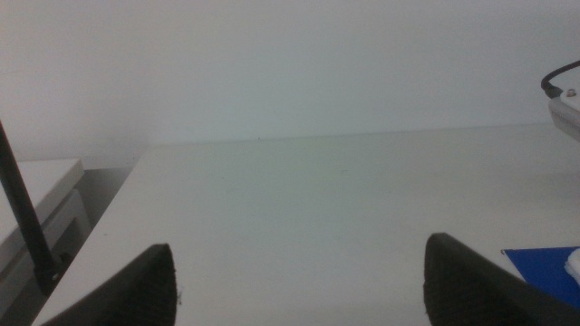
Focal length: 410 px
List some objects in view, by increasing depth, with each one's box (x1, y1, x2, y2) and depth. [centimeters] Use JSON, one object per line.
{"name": "blue mat", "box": [504, 247, 580, 309], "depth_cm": 34.7}
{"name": "black pole", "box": [0, 121, 62, 296], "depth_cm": 43.6}
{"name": "white cabinet", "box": [0, 159, 91, 318], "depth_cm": 55.0}

